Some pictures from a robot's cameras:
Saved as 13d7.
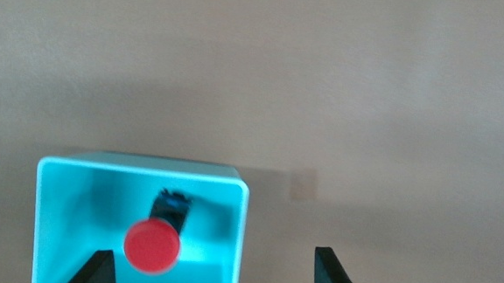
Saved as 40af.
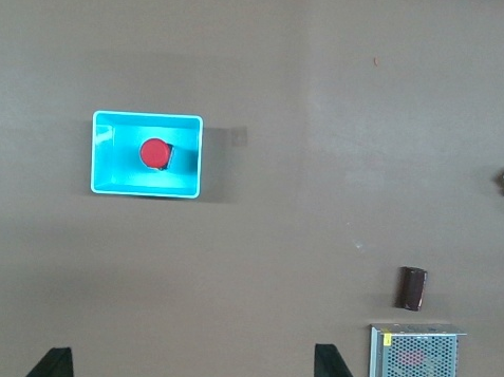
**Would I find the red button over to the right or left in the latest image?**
left

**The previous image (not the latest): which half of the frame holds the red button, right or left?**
left

